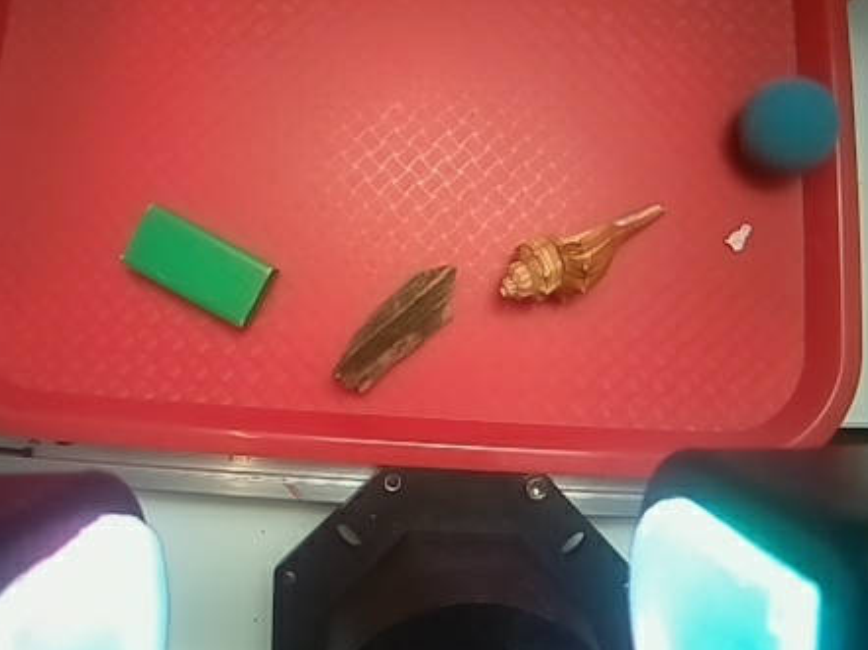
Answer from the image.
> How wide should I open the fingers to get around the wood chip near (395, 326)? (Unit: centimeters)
2.3 cm
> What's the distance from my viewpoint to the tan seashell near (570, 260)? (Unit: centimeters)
26.7 cm
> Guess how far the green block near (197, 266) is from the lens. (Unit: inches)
10.6 in
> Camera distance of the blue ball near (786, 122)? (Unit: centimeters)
26.3 cm
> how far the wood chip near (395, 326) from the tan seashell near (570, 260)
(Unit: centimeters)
7.7 cm
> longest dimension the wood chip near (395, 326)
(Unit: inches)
2.6 in
